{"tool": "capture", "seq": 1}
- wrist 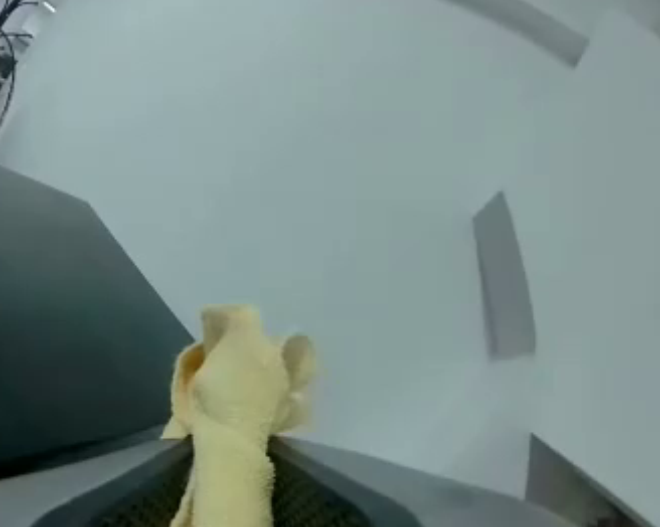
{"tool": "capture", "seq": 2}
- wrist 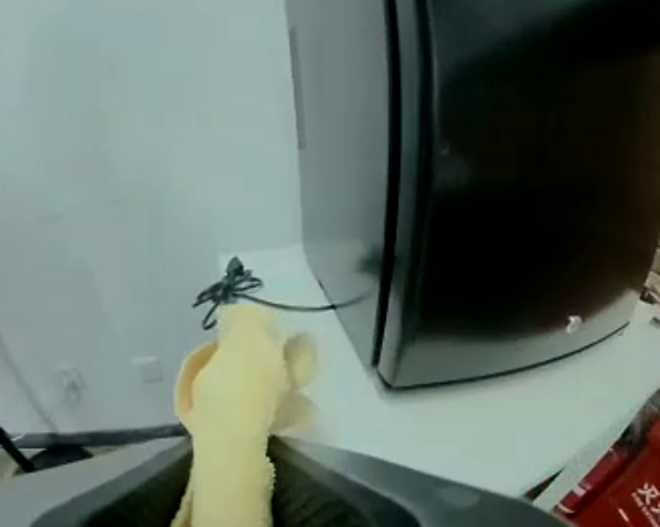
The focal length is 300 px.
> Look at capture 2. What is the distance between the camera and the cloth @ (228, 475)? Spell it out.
three inches
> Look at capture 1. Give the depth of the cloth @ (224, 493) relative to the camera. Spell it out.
three inches
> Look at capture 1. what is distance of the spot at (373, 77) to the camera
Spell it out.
twenty-five inches
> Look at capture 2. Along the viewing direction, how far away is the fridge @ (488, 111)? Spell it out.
eight inches
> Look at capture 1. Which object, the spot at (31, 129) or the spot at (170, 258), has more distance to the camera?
the spot at (31, 129)
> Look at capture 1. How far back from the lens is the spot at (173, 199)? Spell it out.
twenty-five inches
